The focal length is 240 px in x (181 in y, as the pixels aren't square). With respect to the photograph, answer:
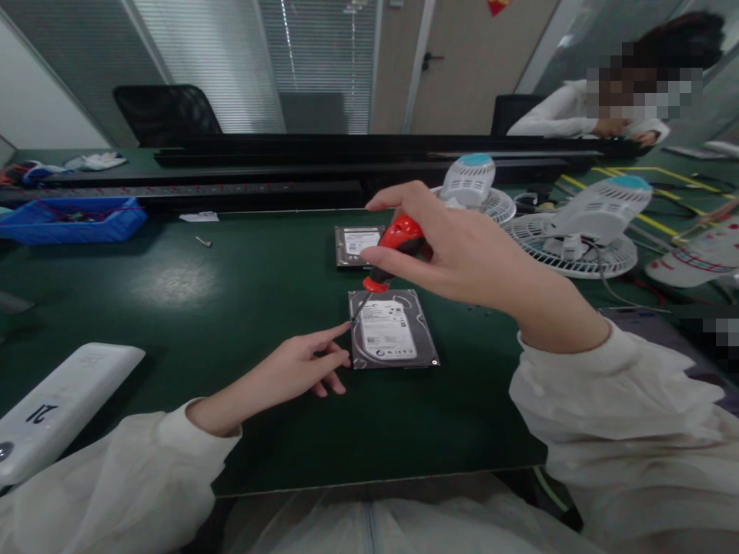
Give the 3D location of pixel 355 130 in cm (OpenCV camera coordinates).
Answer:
(-14.4, -188.3, 244.4)

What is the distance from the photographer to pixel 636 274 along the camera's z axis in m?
0.45

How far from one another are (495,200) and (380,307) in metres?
0.40

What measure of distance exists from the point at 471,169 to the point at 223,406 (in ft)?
1.85

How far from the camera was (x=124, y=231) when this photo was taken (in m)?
0.45

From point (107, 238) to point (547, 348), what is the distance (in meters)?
0.69

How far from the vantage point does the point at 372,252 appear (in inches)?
6.52

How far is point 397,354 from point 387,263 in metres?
0.18

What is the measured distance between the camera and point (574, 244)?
38.1cm

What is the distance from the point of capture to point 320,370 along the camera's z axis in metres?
0.23

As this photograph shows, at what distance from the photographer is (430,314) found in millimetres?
337

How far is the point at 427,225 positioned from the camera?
0.513ft

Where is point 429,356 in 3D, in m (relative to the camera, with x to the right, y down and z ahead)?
(0.071, 0.126, 0.287)

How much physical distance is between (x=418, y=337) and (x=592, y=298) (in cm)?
33.9

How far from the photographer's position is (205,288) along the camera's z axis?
365 mm

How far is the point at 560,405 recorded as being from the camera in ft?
0.63

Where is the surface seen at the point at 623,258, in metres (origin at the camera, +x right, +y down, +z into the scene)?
(0.407, -0.039, 0.424)

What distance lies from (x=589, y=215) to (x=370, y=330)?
380 millimetres
